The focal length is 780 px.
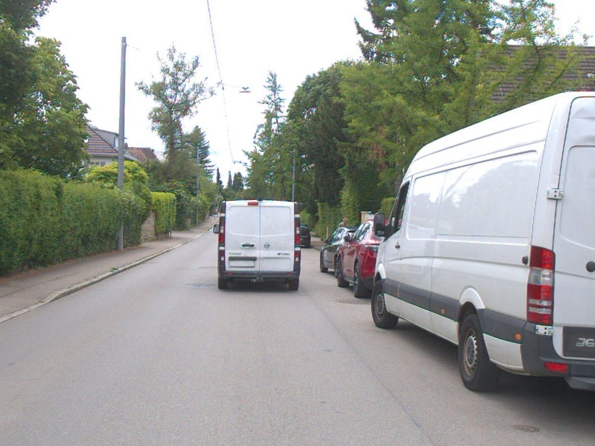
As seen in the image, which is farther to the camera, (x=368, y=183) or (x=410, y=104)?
(x=368, y=183)

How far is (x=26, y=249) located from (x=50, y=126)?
57.0 ft

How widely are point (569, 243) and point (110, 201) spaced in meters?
25.6

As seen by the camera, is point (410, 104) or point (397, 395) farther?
point (410, 104)

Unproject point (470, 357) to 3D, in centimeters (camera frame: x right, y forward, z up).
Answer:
(170, 771, -126)

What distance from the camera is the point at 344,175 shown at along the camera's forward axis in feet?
137

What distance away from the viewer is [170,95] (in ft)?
253

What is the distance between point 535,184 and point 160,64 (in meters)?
73.2

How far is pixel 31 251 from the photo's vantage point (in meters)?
19.2

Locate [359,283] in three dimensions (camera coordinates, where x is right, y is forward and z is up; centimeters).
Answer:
(129, 1633, -121)

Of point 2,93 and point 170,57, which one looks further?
point 170,57

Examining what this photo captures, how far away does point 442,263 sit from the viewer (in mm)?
8734

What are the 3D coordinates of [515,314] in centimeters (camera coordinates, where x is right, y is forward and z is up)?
(184, 663, -74)

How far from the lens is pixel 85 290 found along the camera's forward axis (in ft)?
56.7

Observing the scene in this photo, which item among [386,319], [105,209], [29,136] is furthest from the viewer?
[29,136]

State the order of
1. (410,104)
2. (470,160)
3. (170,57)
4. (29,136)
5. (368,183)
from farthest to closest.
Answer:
(170,57) → (368,183) → (29,136) → (410,104) → (470,160)

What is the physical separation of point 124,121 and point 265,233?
19.8 meters

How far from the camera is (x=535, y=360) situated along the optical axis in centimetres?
623

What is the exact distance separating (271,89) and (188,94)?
68.7ft

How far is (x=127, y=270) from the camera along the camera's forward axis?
2417 cm

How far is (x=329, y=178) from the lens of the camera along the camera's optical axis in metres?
49.8

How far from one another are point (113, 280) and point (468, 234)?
13697mm

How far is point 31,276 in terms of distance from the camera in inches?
735
